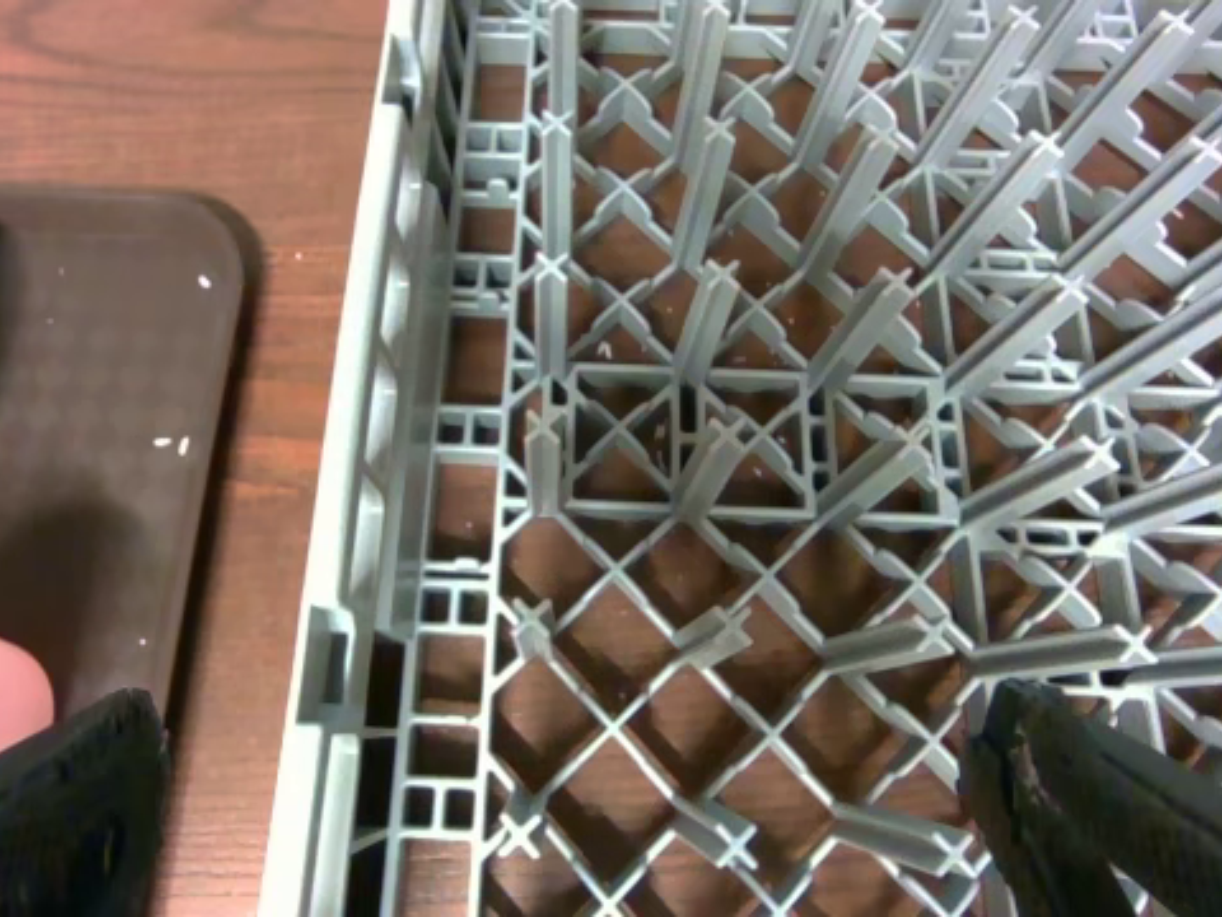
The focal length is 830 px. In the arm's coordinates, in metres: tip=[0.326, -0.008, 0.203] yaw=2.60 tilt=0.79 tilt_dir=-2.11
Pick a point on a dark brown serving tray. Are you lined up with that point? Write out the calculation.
Dark brown serving tray: at (29, 536)
Going straight down, the gripper lands at: (561, 764)
Offset right in the picture ≈ -0.206 m
Offset up in the picture ≈ 0.081 m
Picture right, in the arm's axes = (cos(yaw), sin(yaw)) = (cos(2.60), sin(2.60)) = (-0.857, 0.516)
Picture up, in the arm's axes = (-sin(yaw), cos(yaw)) = (-0.516, -0.857)
Move = offset right × picture right + offset up × picture up = -0.206 × (-0.857, 0.516) + 0.081 × (-0.516, -0.857) = (0.135, -0.176) m
Goal = tip + move = (0.326, -0.008) + (0.135, -0.176) = (0.461, -0.184) m
Length of the move = √(0.135² + (-0.176)²) = 0.222 m
Lined up (within 0.02 m)? 0.222 ≥ 0.02, so no
